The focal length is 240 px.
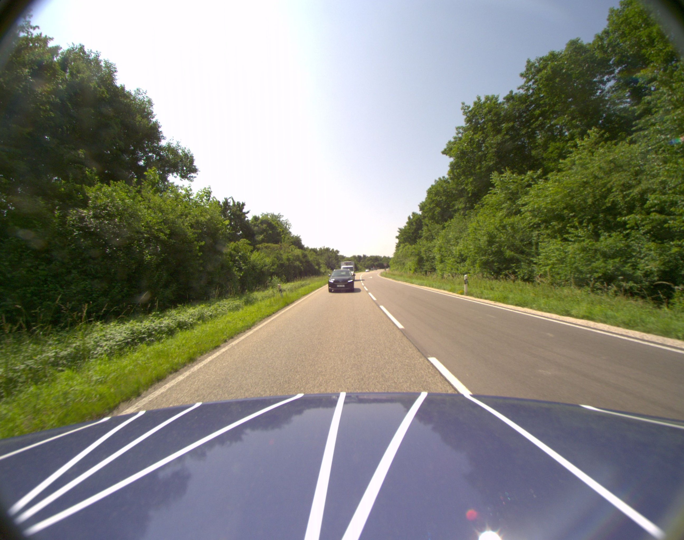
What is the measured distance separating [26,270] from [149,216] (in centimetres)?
403

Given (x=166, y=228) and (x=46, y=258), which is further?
(x=166, y=228)

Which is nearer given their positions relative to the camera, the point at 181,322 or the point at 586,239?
the point at 181,322

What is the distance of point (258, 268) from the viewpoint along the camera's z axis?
785 inches

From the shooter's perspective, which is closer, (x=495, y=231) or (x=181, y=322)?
(x=181, y=322)

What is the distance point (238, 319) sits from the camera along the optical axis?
863cm

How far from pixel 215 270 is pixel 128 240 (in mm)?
5467

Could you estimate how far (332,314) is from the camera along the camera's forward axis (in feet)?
30.2

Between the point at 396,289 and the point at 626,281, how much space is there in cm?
1176

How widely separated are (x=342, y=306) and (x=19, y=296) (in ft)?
31.4

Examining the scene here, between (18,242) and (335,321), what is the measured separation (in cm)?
899

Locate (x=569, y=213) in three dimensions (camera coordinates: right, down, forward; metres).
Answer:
(11.32, -2.96, 12.02)

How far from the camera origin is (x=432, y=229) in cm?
3801

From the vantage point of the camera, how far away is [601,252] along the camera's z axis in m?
9.35

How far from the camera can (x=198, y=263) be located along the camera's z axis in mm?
12936

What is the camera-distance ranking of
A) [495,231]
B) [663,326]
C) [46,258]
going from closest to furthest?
[663,326] < [46,258] < [495,231]

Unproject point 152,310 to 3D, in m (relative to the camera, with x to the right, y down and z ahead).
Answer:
(-7.26, 1.44, 9.14)

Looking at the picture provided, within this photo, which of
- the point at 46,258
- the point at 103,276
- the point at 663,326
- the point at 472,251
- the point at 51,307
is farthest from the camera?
the point at 472,251

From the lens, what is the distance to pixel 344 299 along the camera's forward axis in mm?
14003

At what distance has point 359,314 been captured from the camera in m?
9.16

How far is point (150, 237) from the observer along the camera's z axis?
1002cm

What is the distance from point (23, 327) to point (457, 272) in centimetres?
2446

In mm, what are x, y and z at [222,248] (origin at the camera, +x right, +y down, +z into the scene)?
(-7385, -1490, 14689)
